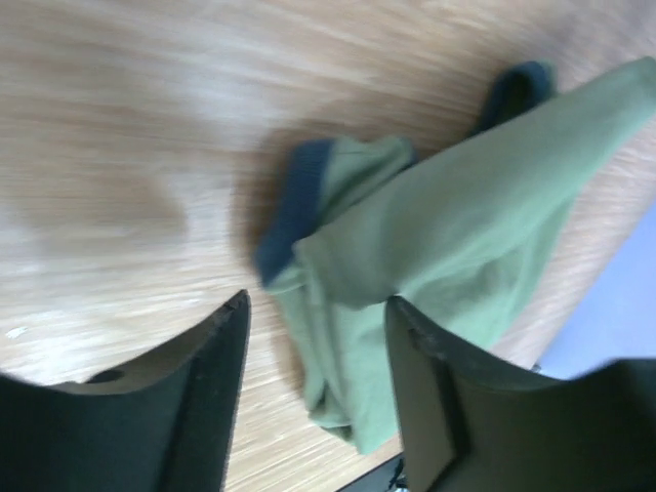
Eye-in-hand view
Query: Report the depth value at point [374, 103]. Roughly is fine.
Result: 18 cm
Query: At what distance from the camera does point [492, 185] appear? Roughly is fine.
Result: 16 cm
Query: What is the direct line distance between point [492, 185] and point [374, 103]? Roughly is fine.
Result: 6 cm
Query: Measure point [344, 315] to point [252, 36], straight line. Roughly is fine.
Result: 11 cm
